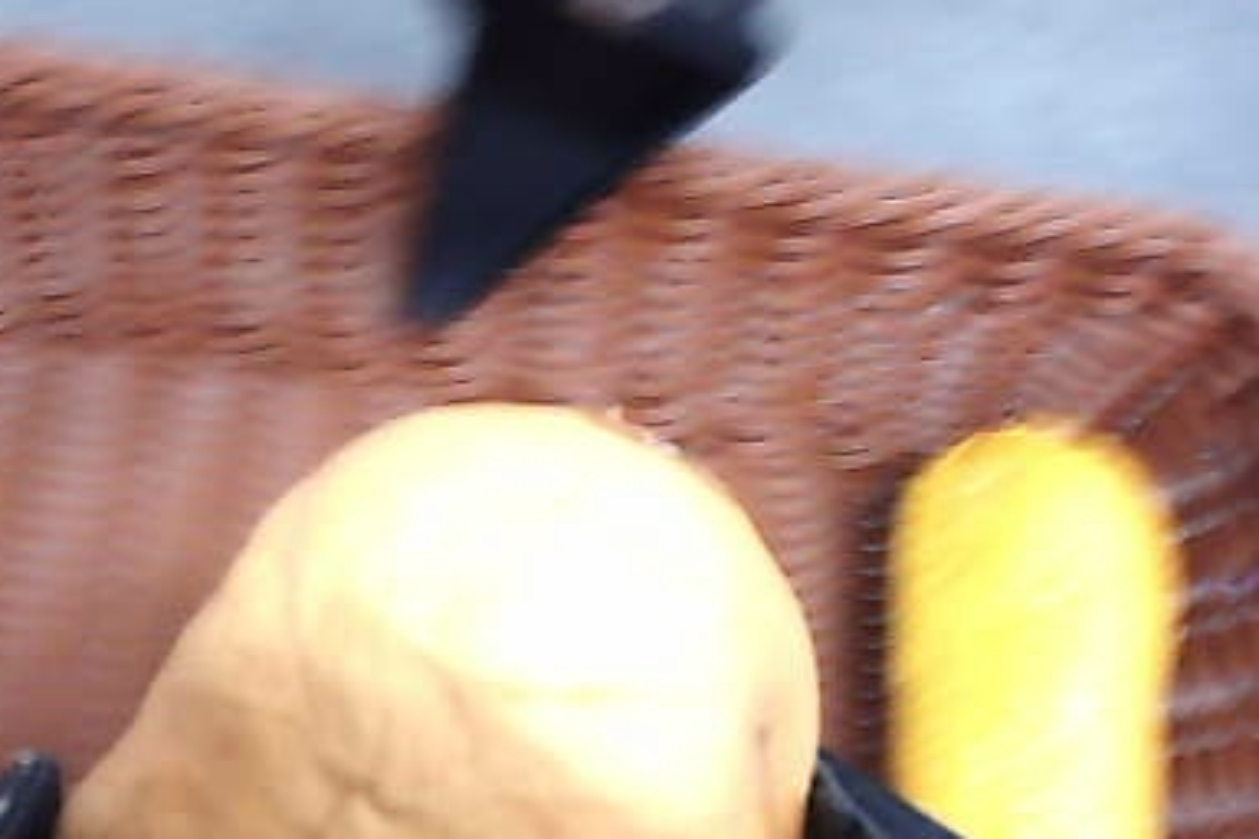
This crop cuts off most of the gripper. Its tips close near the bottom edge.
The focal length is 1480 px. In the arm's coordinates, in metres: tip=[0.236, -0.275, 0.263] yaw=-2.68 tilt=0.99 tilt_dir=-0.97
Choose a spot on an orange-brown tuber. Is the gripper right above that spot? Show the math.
Orange-brown tuber: pixel (447, 824)
Spot straight below the gripper: (420, 801)
Offset right in the picture ≈ 0.007 m
Offset up in the picture ≈ -0.011 m
Picture right, in the arm's axes = (cos(yaw), sin(yaw)) = (cos(-2.68), sin(-2.68)) = (-0.895, -0.445)
Picture up, in the arm's axes = (-sin(yaw), cos(yaw)) = (0.445, -0.895)
Move = offset right * picture right + offset up * picture up = 0.007 * (-0.895, -0.445) + (-0.011) * (0.445, -0.895) = (-0.011, 0.007) m
Goal = tip + move = (0.236, -0.275) + (-0.011, 0.007) = (0.225, -0.268) m
Length of the move = sqrt((-0.011)^2 + 0.007^2) = 0.013 m
Lined up (within 0.02 m)? 0.013 < 0.02, so yes
